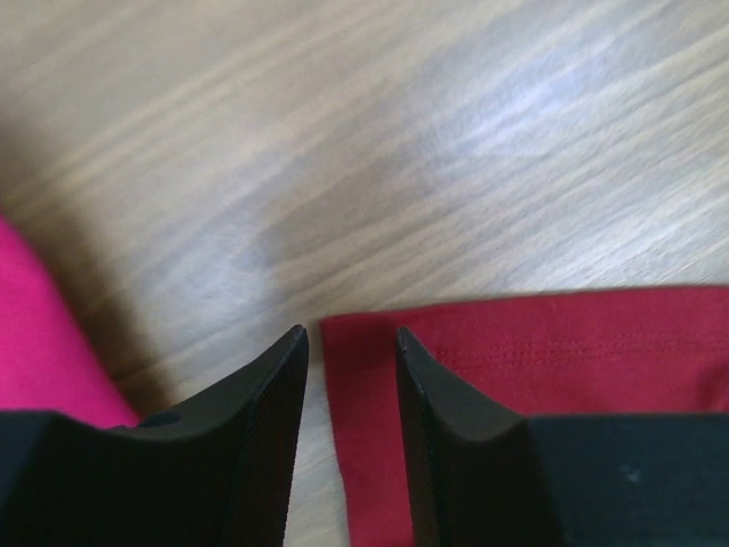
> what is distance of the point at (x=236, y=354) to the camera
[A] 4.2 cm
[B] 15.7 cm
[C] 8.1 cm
B
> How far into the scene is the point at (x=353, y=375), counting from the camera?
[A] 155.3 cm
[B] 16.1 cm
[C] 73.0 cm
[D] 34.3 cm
B
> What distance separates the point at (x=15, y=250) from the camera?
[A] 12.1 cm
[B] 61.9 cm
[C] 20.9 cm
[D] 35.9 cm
A
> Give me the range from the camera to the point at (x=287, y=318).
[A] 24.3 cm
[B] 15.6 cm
B
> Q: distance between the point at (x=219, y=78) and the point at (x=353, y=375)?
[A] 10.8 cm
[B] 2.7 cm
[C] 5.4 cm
A
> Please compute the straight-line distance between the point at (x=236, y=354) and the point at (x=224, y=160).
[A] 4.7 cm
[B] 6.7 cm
B
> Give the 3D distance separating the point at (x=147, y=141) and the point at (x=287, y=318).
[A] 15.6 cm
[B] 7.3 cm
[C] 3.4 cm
B
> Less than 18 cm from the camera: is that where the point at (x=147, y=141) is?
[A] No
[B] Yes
B
